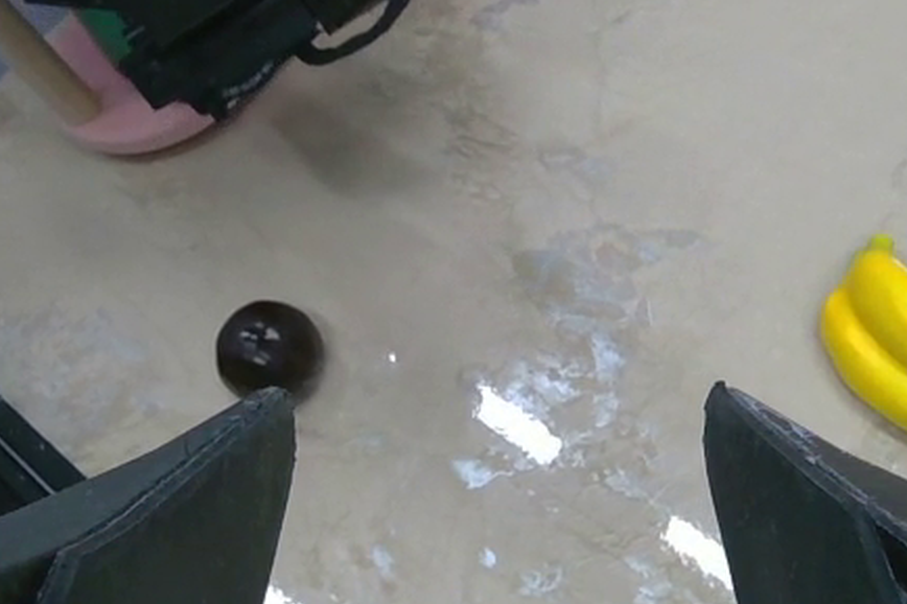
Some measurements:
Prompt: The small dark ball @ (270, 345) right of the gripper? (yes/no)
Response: no

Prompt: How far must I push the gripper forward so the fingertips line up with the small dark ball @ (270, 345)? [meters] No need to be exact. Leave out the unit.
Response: 0.20

